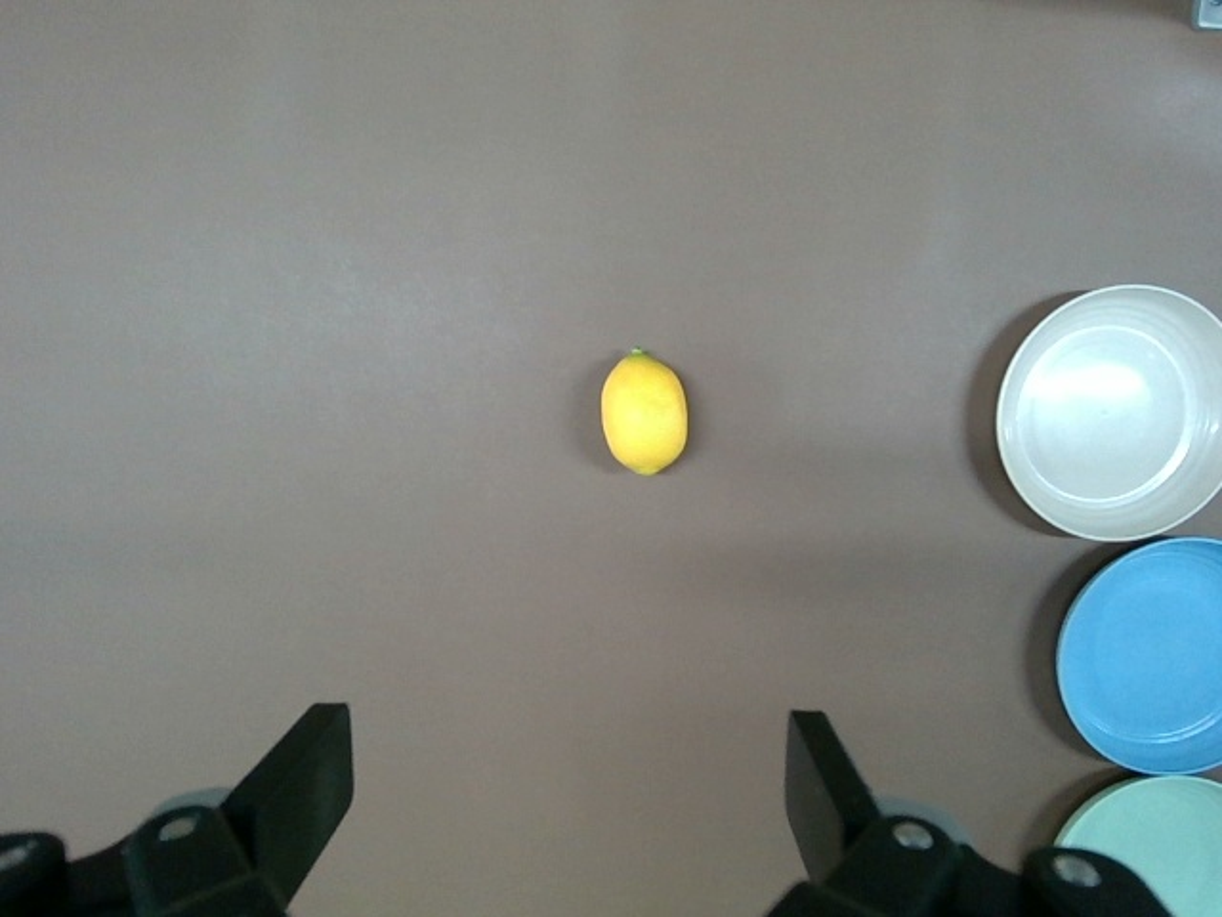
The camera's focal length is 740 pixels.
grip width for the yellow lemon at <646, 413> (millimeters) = 63
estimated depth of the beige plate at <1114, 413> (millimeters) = 580
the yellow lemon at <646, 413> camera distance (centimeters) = 52.3
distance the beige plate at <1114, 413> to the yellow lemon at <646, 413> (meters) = 0.377
